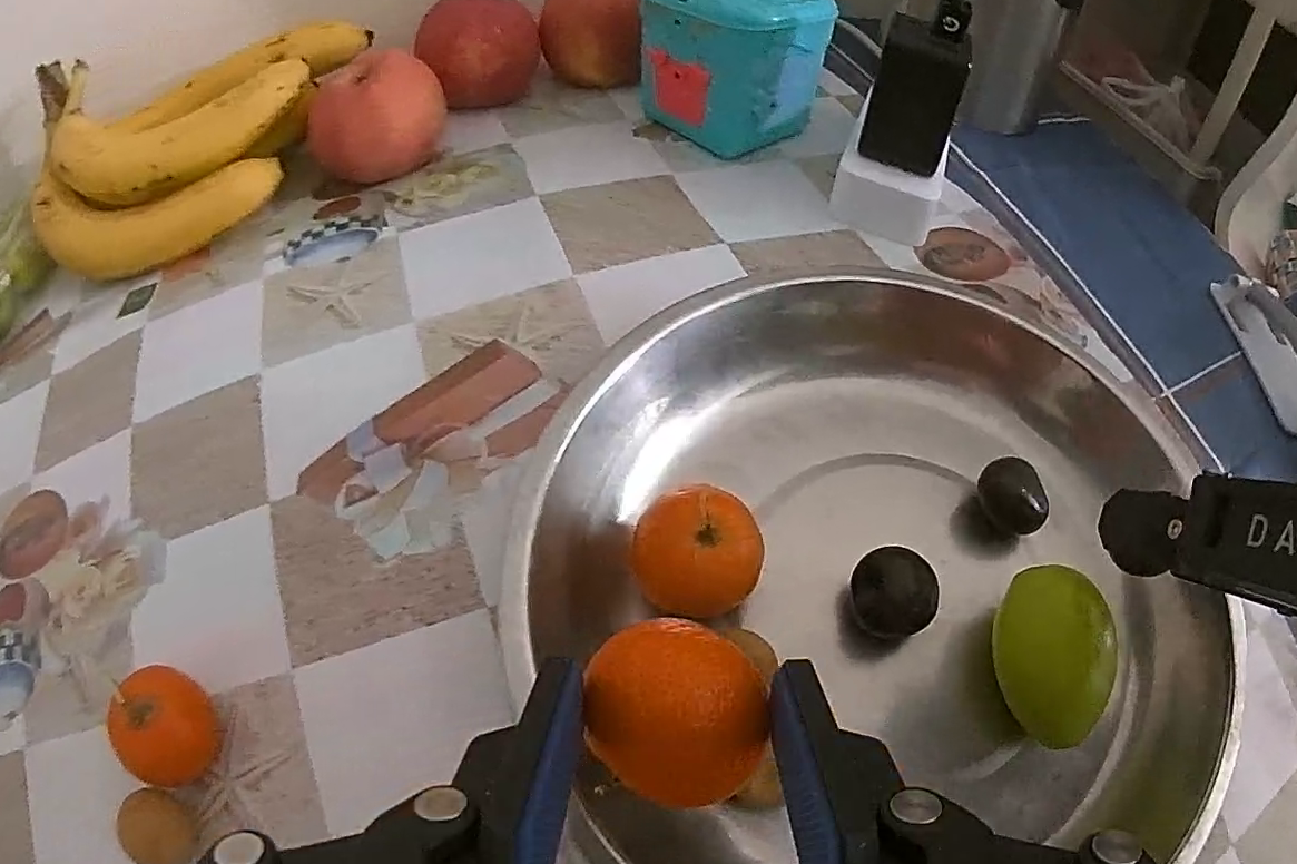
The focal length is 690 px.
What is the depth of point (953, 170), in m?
0.33
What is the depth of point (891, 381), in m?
0.24
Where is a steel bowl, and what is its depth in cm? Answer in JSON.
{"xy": [852, 402], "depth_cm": 23.4}
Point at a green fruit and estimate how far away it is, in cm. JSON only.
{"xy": [1055, 648], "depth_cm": 16.1}
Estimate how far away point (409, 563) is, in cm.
20.0
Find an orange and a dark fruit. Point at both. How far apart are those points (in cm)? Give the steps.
Orange: at (671, 698), depth ≈ 10.9 cm
Dark fruit: at (894, 594), depth ≈ 18.0 cm
Gap in the image plane ≈ 6.2 cm
Depth gap = 18.0 - 10.9 = 7.1 cm
Total distance = sqrt(gap in the image plane^2 + depth gap^2) = sqrt(6.2^2 + 7.1^2) = 9.4 cm
